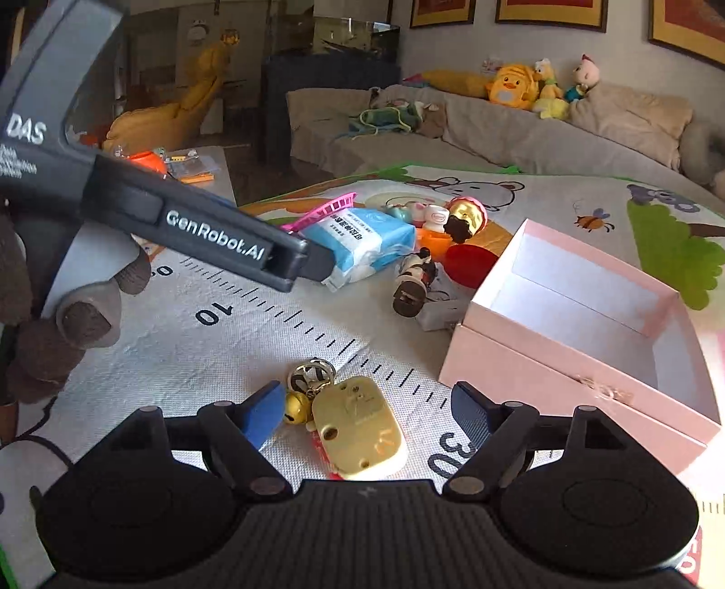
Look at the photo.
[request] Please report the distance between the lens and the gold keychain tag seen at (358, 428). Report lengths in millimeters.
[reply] 134 millimeters
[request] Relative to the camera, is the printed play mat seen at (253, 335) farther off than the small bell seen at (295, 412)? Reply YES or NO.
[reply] YES
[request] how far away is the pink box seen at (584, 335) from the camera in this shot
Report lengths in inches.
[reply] 10.7 inches
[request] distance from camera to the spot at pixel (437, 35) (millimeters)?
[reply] 1693 millimeters
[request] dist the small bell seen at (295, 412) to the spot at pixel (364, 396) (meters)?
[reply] 0.054 meters
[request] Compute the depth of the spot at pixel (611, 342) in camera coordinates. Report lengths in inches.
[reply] 10.5 inches
